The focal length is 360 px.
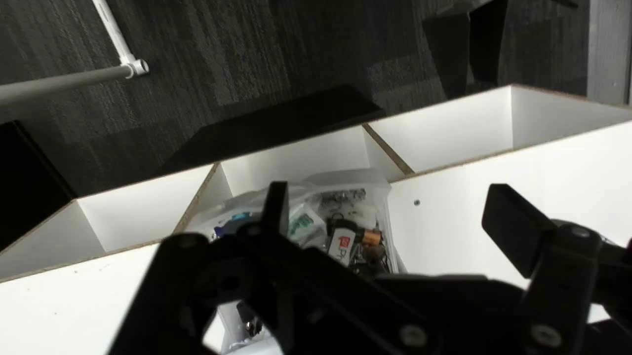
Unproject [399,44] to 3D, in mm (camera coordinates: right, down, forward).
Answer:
(274, -449, 1203)

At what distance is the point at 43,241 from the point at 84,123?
71.8cm

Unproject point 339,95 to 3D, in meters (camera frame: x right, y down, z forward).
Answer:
(0.065, -0.241, 1.048)

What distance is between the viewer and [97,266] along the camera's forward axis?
0.45 meters

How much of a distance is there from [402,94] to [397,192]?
912mm

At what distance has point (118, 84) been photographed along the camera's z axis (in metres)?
1.18

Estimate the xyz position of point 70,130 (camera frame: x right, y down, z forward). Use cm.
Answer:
(-83.2, -16.4, 122.2)

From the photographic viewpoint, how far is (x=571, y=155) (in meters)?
0.44

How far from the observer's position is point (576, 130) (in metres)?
0.59

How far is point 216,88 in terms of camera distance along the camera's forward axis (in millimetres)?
1202

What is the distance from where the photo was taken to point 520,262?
0.13 metres

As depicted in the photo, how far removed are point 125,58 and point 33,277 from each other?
848 mm

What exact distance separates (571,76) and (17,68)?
188.6cm

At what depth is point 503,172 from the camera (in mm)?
438

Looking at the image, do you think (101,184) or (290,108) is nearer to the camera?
(290,108)

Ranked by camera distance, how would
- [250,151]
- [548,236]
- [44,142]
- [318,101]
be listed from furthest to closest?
[44,142]
[318,101]
[250,151]
[548,236]

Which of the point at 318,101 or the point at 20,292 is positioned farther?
the point at 318,101

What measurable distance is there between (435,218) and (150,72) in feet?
3.51

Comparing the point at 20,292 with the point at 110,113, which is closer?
the point at 20,292

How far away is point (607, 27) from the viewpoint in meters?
1.29

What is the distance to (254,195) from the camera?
0.31 metres

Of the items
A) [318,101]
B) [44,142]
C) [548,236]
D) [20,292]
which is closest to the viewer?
[548,236]

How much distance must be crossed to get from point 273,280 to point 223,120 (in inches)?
46.86
